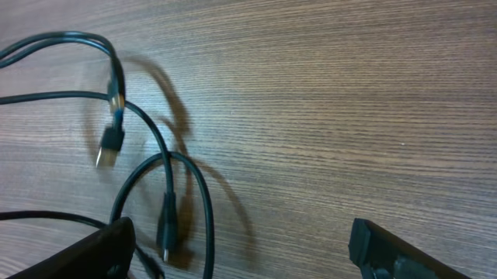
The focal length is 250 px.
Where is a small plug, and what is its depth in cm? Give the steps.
Position in the image: (112, 138)
Opposite edges: (106, 165), (114, 128)
Apparent size = √((114 - 106)² + (165 - 128)²) = 38 px
Real size ≈ 3.8 cm
Depth = focal length × real size / apparent size = 250 × 3.8 / 38 = 25.0 cm
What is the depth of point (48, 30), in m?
0.33
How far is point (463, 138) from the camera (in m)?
0.16
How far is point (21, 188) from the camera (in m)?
0.27
